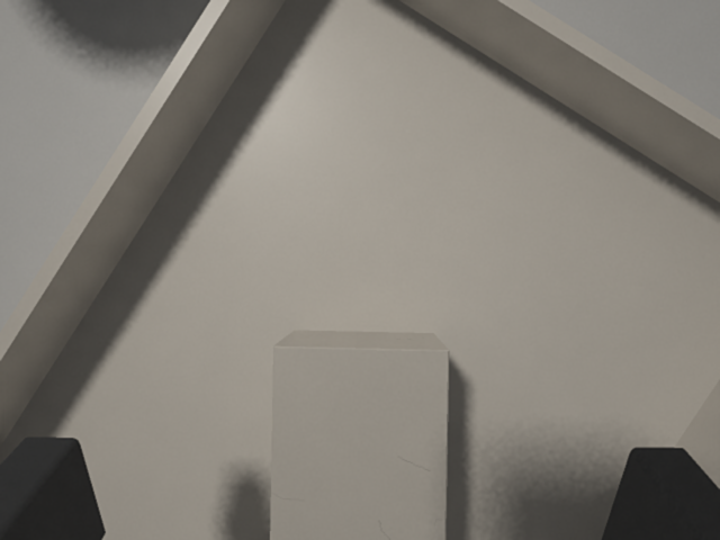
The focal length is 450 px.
can u tell if the surface at 406,530 is left or right of gripper
[A] left
[B] right
-> B
can u tell if the surface at 498,212 is left or right of gripper
[A] left
[B] right
-> B
can u tell if the surface at 686,6 is left or right of gripper
[A] left
[B] right
-> B
Report fingertip-to-tray seen at 384,224 range.
[A] 2.8 in
[B] 11.7 in
[C] 5.7 in
[D] 1.4 in
-> A
Along the gripper's pointing direction, how far is the fingertip plane from the surface at 406,530 (inches)?
-> 0.4 in
Fingertips: closer than 0.3 in to the block seen at 359,437?
[A] Yes
[B] No
-> B
